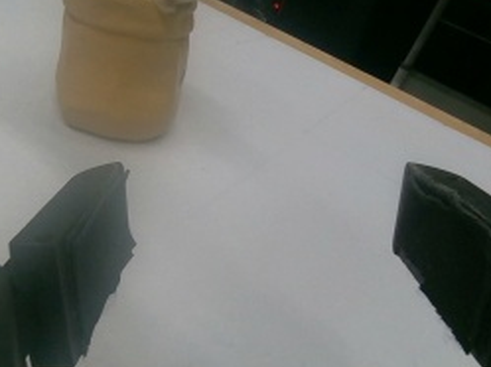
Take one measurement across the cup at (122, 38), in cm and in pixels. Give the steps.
Physical span ≈ 6.4 cm
Edges: (61, 33), (189, 45)
Apparent span = √((189 − 61)² + (45 − 33)²) = 129 px
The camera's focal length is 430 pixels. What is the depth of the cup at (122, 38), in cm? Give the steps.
Depth = focal length × physical span ÷ apparent span = 430 × 6.4 ÷ 129 = 21.3 cm
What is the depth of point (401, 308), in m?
0.20
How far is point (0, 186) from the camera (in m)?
0.19
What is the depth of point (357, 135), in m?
0.33
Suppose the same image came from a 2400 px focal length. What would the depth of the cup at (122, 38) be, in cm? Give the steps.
Depth = focal length × physical span ÷ apparent span = 2400 × 6.4 ÷ 129 = 119.1 cm
